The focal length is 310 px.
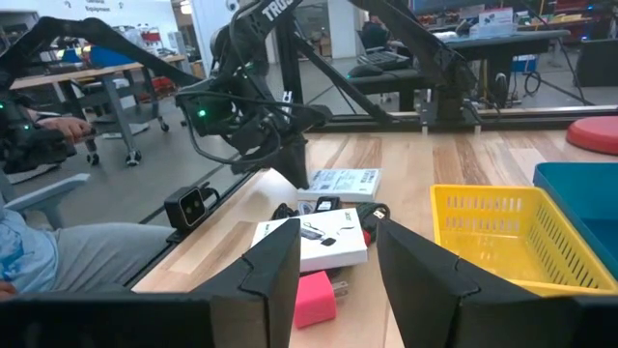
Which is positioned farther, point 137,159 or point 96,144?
point 96,144

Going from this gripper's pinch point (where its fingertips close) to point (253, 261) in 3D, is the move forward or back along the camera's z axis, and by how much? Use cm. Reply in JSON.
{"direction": "back", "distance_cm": 3.6}

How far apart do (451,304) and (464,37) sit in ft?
4.438

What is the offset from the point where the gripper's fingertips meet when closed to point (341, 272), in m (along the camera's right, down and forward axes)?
(0.022, 0.080, 0.220)

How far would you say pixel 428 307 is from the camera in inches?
2.78

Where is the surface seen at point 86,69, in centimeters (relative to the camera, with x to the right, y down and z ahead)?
(-194.6, -94.2, 271.2)

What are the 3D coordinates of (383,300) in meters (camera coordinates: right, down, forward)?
(0.069, 0.115, 0.294)

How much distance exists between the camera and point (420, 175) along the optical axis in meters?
0.520

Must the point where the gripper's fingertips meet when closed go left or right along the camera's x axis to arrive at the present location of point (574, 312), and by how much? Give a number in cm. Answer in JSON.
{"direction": "right", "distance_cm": 2.0}

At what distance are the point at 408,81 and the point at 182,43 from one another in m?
4.177

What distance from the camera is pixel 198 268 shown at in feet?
1.194

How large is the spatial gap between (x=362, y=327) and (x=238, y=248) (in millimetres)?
186

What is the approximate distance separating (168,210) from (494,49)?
1144 mm

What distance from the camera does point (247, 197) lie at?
0.518 metres

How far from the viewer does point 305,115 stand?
453 mm

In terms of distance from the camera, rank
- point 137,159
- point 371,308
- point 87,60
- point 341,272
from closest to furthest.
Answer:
point 371,308, point 341,272, point 87,60, point 137,159

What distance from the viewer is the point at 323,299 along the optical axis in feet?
0.875

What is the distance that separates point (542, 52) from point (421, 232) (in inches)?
43.46

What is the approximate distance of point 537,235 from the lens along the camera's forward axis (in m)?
0.323

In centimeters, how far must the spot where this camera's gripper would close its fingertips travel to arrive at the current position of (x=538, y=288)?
20.5

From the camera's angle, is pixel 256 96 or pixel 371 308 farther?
pixel 256 96

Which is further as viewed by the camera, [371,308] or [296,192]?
[296,192]

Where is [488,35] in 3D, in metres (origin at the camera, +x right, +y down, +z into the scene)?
(0.649, -0.518, 1.138)

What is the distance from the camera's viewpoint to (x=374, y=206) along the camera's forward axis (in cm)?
40.4

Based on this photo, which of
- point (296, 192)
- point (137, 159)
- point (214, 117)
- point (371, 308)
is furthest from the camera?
point (137, 159)

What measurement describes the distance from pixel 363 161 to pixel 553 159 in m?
0.315

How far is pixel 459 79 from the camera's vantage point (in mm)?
642
